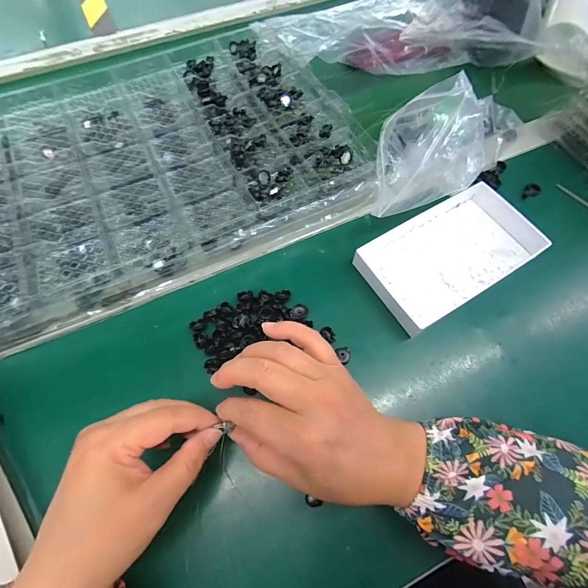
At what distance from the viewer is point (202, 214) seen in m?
0.337

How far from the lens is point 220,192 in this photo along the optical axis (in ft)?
1.148

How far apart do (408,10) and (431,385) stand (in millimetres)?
571

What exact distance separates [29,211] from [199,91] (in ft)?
0.792

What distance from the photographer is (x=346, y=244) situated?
1.191ft

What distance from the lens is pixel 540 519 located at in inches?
7.93

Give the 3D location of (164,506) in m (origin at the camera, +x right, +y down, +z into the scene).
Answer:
(-0.074, 0.122, 0.187)

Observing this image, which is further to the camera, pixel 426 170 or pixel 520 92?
pixel 520 92

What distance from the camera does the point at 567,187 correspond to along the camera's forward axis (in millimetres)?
395

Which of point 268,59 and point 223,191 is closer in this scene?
point 223,191

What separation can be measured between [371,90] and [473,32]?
0.485 ft

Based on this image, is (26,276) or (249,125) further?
(249,125)

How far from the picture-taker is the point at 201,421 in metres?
0.219

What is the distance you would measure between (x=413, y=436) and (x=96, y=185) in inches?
15.31

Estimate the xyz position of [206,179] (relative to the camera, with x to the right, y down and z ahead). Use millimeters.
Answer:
(-96, -126, 361)

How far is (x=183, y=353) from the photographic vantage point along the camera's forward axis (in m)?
0.310

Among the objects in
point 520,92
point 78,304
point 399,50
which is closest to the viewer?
point 78,304

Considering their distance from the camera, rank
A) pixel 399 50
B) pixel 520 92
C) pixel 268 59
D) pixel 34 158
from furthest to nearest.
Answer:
pixel 520 92 > pixel 399 50 > pixel 268 59 > pixel 34 158

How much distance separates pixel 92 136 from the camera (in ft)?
1.288

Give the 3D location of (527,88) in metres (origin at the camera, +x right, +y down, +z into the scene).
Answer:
(0.401, -0.353, 0.561)

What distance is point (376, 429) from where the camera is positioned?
212mm

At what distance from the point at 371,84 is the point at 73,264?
50.0 cm

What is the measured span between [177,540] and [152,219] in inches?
11.10
